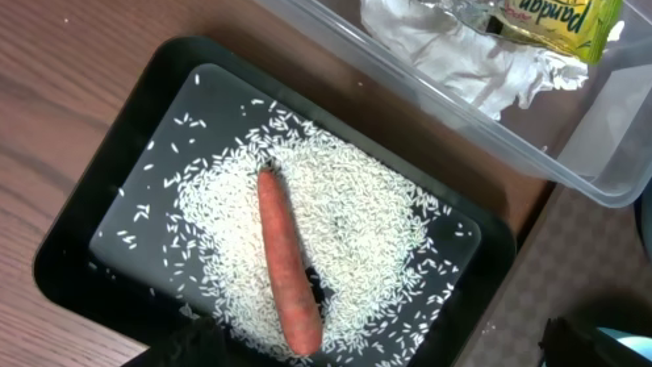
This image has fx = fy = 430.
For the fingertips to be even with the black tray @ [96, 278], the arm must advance 16 cm.
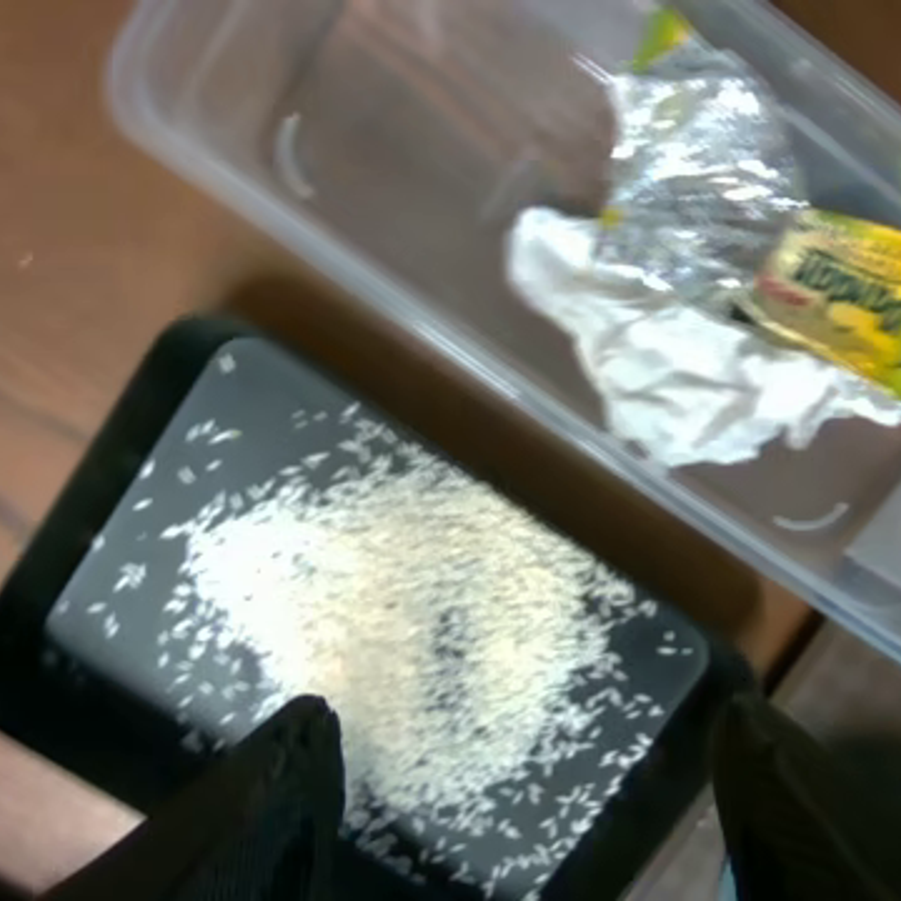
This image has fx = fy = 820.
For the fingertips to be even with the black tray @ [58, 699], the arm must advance 19 cm.
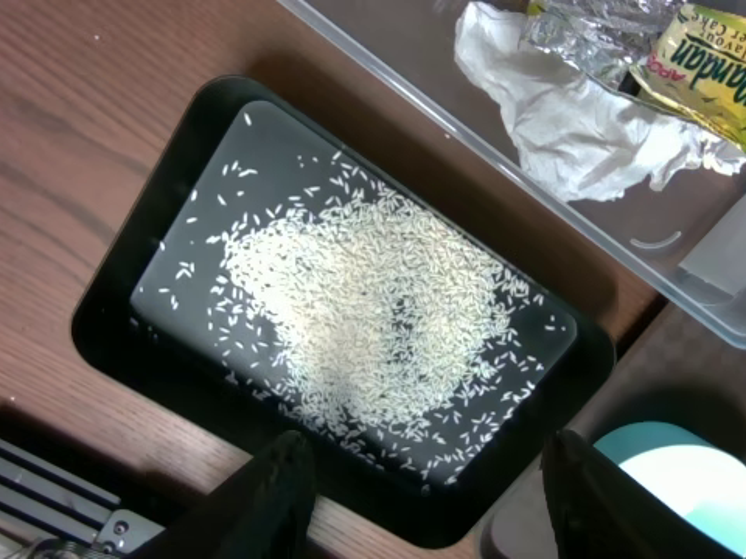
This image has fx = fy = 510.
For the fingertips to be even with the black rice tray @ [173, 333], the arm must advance 20 cm.
